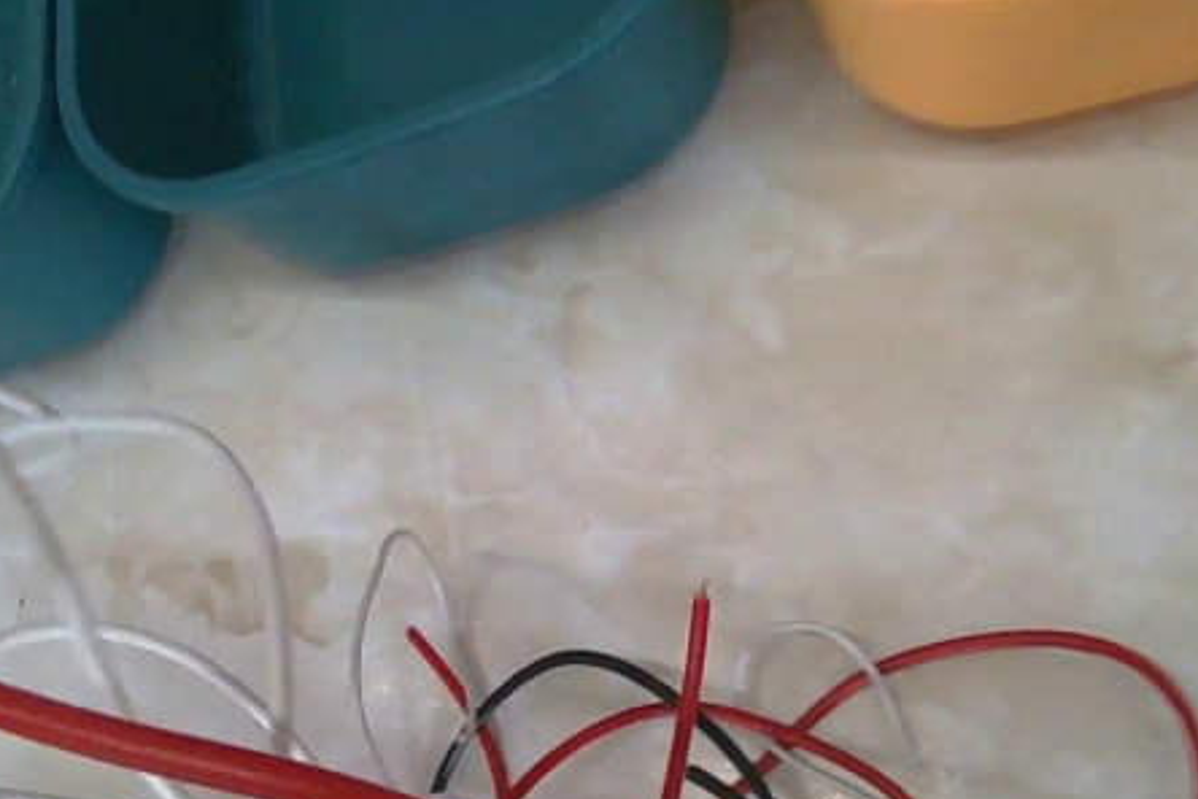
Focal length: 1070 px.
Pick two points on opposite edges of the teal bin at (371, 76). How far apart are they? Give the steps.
Actual span ≈ 15.6 cm
Edges: (60, 79), (716, 79)
Apparent span = 716 - 60 = 656 px
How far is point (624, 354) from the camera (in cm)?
26.1
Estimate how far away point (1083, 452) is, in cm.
21.9
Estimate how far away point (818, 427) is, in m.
0.240
